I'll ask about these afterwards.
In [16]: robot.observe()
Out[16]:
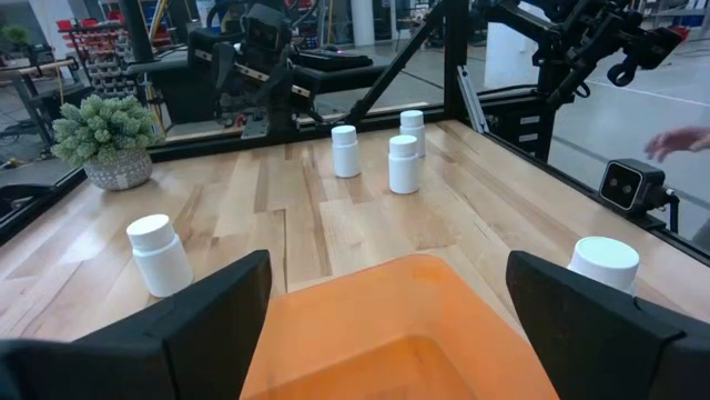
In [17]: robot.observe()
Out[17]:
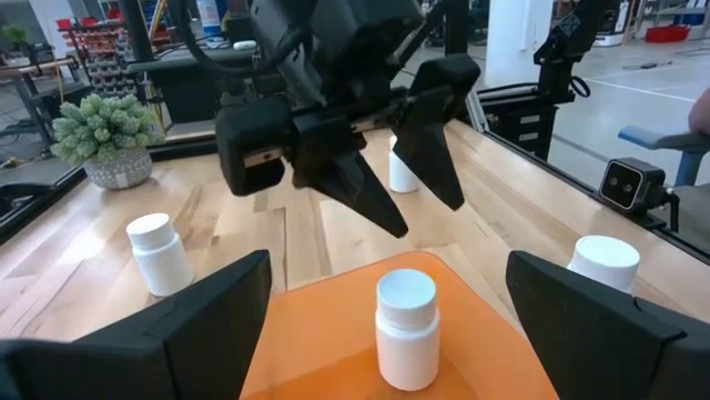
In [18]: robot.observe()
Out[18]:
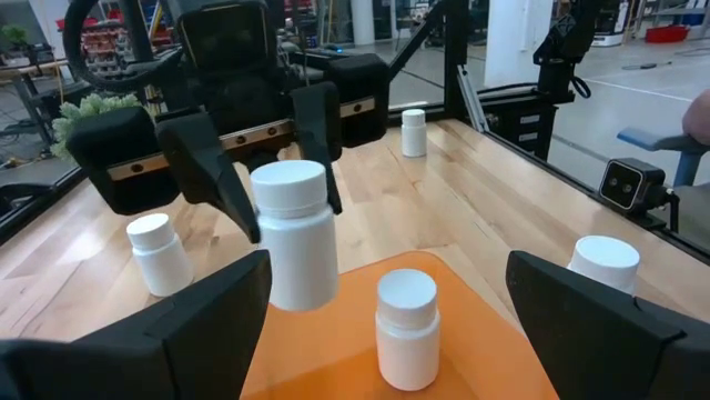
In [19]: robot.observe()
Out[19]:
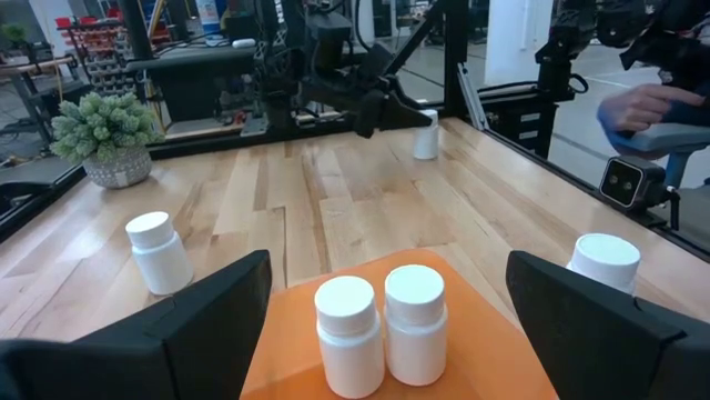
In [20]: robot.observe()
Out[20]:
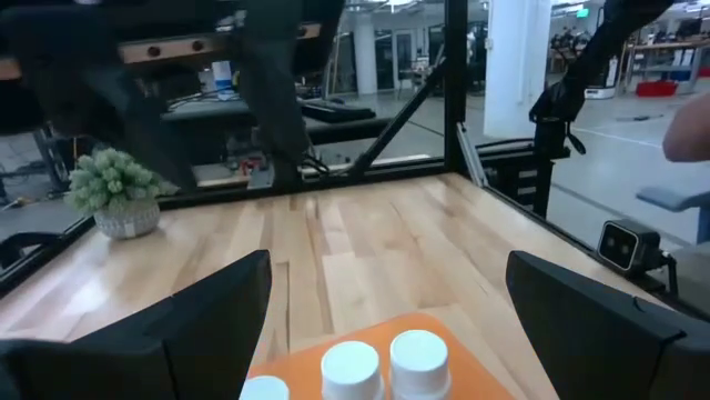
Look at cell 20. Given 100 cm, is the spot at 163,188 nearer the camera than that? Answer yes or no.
yes

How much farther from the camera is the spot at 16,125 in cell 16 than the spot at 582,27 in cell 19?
273.1 cm

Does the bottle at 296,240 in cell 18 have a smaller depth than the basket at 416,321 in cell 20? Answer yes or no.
yes

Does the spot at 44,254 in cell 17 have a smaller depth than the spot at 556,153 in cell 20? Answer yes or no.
yes

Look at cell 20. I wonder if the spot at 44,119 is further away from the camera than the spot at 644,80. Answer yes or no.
no

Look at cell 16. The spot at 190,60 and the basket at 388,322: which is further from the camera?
the spot at 190,60

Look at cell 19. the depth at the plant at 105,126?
52.9 cm

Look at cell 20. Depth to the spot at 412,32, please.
383.9 cm

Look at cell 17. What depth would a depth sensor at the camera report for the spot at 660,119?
210.4 cm

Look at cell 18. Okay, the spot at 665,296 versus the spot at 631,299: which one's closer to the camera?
the spot at 631,299

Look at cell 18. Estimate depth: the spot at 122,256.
40.9 cm

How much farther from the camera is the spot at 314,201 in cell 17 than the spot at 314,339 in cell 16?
20.6 cm

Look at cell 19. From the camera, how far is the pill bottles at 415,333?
21.5 cm

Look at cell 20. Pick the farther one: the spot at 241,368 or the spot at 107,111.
the spot at 107,111

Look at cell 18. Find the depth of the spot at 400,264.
35.5 cm

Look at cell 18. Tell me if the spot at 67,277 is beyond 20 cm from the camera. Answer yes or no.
yes

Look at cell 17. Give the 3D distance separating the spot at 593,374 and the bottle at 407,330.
15.2 cm

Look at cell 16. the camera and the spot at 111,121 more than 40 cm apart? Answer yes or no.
yes

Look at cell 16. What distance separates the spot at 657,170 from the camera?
36.9 cm

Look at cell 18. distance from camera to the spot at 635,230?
36.6 cm

